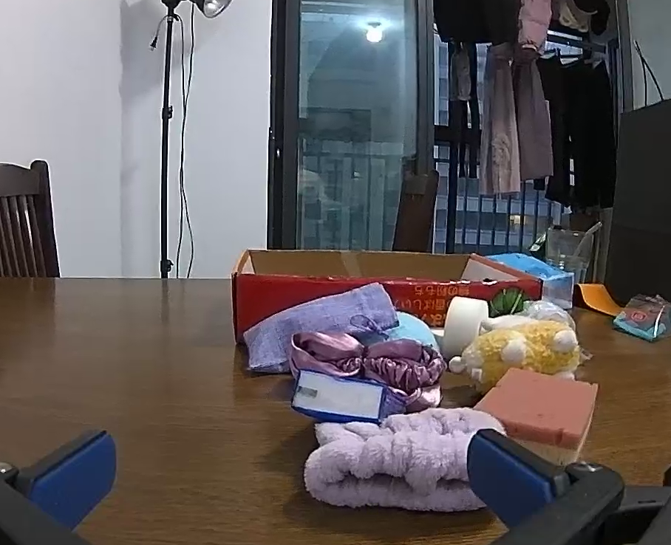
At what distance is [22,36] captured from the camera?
1.108m

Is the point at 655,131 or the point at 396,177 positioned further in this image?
the point at 396,177

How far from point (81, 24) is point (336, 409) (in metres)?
1.691

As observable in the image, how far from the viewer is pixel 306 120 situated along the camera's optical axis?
2287 millimetres

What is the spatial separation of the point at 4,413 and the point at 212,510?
200mm

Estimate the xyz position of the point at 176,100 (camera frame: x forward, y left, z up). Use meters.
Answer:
(2.030, 0.610, 0.682)

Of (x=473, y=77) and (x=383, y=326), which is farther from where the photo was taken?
(x=473, y=77)

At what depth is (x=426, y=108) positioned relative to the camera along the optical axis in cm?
226.4

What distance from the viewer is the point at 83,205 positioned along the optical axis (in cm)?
167.6

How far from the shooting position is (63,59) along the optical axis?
1.402 m

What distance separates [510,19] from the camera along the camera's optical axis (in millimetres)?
2657

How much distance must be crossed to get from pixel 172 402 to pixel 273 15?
2061 mm

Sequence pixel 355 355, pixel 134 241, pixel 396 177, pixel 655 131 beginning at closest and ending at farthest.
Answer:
pixel 355 355
pixel 655 131
pixel 134 241
pixel 396 177

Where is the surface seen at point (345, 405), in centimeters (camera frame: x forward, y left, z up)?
(29.9, -0.6, -7.3)

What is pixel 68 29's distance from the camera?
4.601ft

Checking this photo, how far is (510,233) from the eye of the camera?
12.932ft

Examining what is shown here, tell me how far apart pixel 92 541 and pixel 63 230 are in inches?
58.26

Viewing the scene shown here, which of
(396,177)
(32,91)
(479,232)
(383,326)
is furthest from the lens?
(479,232)

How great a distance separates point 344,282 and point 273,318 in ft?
0.289

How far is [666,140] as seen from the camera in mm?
703

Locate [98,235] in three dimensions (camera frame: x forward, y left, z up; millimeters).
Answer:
(1841, 840, 137)

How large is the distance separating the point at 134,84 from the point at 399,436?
211.4 cm

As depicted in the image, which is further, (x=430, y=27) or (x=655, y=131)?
(x=430, y=27)
